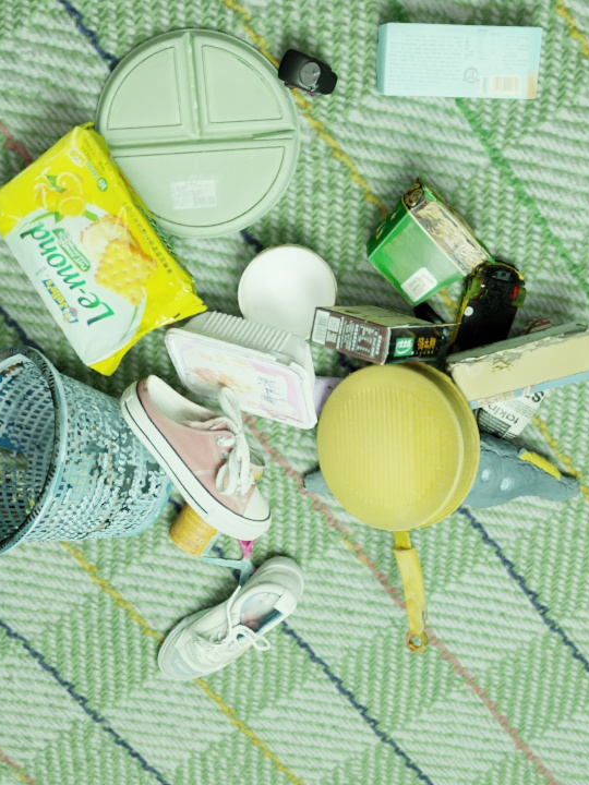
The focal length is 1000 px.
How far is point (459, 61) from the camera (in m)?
1.067
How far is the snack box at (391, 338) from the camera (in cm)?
111.6
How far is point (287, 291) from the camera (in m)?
1.128
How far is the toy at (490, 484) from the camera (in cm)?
123.1
